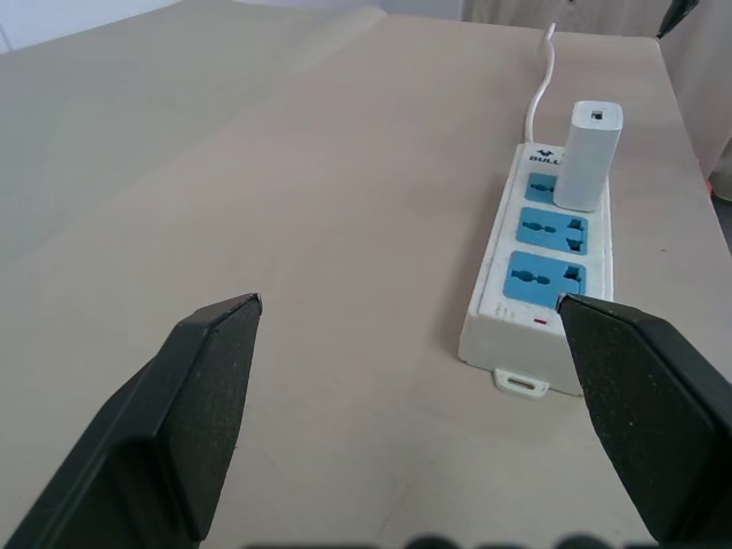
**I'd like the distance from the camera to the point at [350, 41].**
That's 57.2 centimeters.

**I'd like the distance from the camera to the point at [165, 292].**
That's 22.8 centimeters.

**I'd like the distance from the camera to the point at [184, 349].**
That's 7.0 centimeters.

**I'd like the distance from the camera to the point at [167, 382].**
That's 6.4 centimeters.

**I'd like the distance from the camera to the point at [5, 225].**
That's 27.6 centimeters.

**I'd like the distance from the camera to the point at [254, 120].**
That's 38.9 centimeters.

